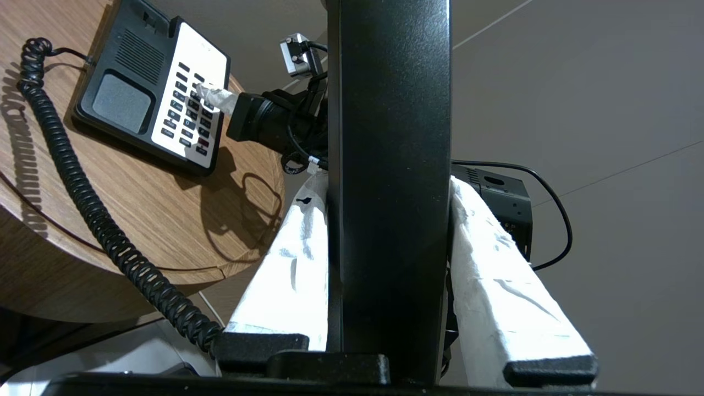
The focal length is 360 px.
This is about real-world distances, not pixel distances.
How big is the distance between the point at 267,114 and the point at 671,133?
88.7 cm

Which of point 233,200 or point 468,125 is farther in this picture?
point 468,125

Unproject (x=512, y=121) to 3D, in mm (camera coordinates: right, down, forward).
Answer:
(427, -223, 979)

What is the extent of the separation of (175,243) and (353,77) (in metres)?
0.35

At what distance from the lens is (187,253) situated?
15.32 inches

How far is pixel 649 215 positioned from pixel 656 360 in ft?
0.99

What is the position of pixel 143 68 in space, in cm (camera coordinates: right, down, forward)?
(-24.6, -15.4, 40.2)

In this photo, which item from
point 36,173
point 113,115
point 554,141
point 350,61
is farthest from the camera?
point 554,141

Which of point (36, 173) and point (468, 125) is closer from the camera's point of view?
point (36, 173)

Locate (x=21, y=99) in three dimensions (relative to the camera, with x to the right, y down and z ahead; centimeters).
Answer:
(-30.3, -9.2, 31.3)

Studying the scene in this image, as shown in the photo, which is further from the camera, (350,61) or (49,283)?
(49,283)

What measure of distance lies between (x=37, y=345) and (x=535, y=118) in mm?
1197

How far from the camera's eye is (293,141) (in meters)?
0.39

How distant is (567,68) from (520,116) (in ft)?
0.54

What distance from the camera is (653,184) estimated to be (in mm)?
783

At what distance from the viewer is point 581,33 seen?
3.031ft

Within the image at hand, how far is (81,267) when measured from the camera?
298 millimetres

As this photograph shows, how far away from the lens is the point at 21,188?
0.923 ft

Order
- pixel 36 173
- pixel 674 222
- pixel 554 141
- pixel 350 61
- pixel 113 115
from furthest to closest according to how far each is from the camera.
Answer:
1. pixel 554 141
2. pixel 674 222
3. pixel 113 115
4. pixel 36 173
5. pixel 350 61

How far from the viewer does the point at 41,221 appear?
283 mm

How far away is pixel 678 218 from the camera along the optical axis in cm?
74.9

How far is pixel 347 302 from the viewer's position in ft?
0.37
